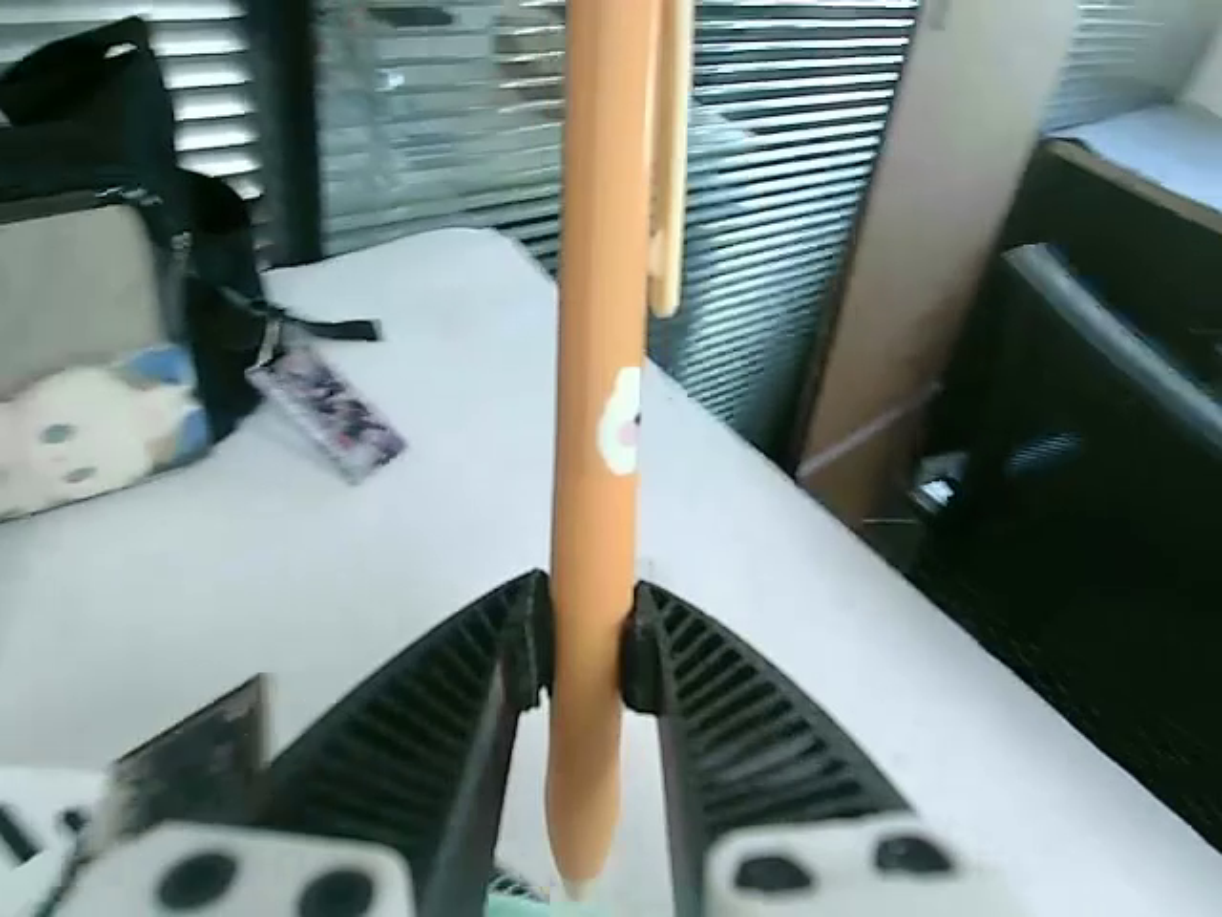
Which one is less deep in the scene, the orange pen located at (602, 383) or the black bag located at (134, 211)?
Should be the orange pen.
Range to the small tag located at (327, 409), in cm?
55.7cm or so.
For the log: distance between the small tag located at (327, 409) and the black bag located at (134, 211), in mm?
Estimated: 172mm.
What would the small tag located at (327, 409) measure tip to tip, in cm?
My estimate is 9.7cm.
